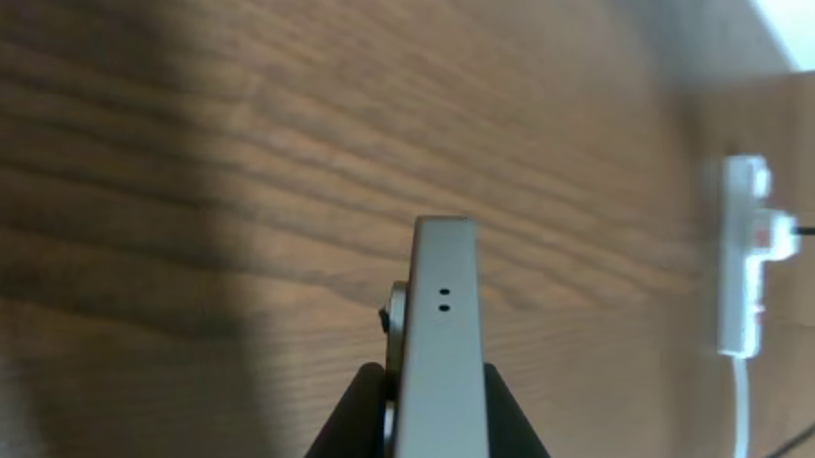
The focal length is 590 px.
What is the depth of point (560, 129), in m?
0.337
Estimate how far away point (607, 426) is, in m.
0.389
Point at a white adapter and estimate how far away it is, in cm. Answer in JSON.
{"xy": [759, 236], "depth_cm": 57.5}
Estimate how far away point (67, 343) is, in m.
0.143
